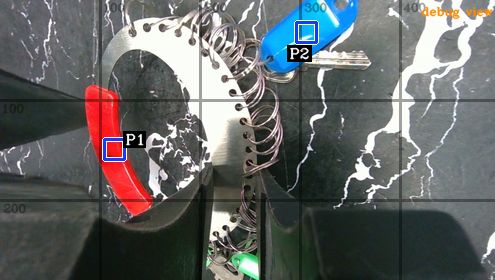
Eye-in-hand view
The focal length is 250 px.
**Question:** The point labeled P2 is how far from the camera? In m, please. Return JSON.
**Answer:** {"value_m": 0.114}

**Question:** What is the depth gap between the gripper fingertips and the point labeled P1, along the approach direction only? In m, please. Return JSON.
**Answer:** {"value_m": 0.008}

